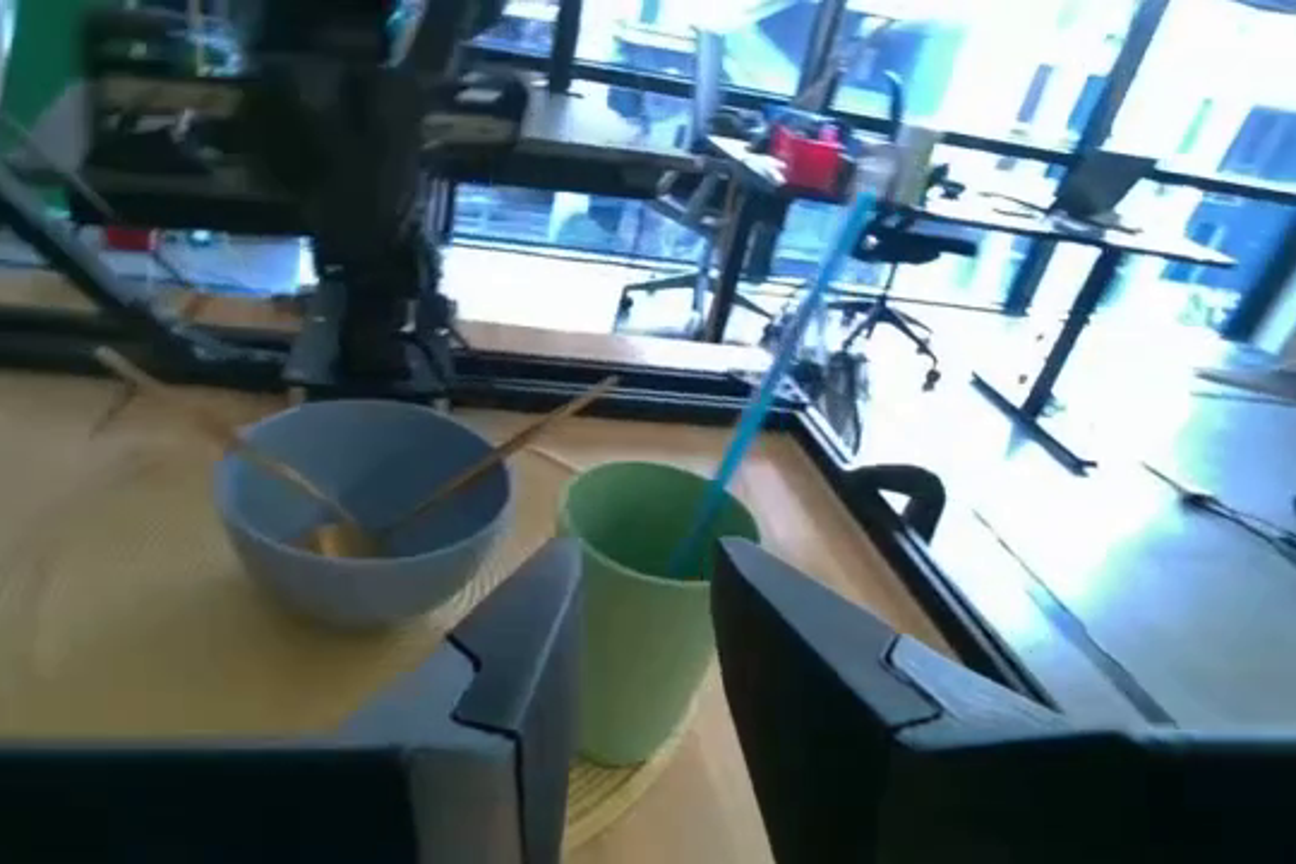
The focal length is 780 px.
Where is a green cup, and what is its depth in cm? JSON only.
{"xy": [630, 502], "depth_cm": 35.4}
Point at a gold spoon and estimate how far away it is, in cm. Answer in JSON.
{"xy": [289, 471], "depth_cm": 41.5}
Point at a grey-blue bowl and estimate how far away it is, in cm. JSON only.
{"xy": [380, 452], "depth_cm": 45.6}
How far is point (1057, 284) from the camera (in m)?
3.889
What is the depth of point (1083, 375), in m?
3.684
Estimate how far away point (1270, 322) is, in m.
4.178
